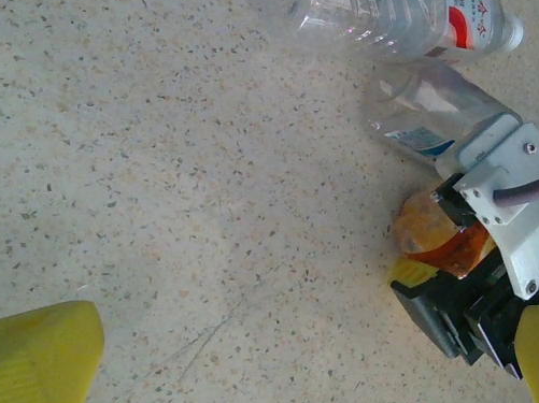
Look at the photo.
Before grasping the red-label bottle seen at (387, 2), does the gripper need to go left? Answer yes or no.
no
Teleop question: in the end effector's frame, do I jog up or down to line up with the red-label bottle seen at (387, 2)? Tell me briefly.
You'd move up.
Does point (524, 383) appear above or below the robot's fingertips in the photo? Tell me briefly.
In the photo, point (524, 383) is below the robot's fingertips.
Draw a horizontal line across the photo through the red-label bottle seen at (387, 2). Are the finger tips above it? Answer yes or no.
No.
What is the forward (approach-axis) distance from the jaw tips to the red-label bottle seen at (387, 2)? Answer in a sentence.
The forward distance from the fingertips along the gripper's axis to the red-label bottle seen at (387, 2) is 203 millimeters.
